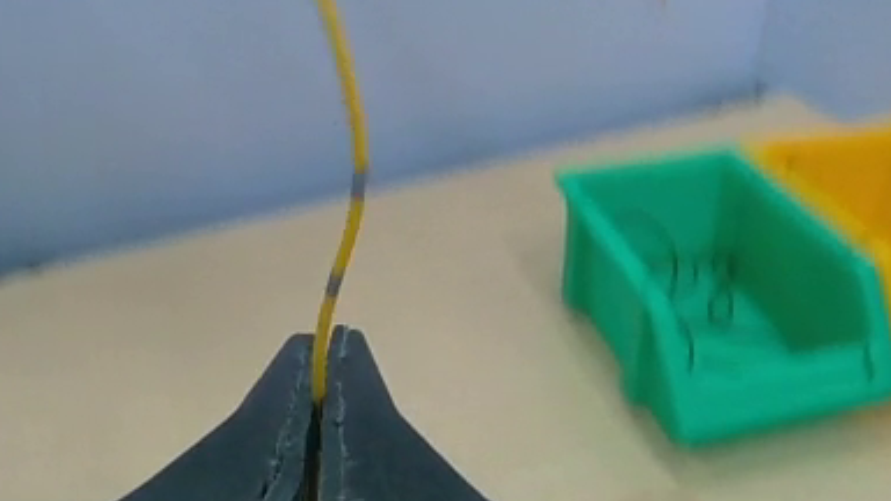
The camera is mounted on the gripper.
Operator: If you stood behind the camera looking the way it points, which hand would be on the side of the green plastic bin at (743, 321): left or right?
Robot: Right.
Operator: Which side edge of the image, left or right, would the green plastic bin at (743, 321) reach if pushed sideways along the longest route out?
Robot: Left.
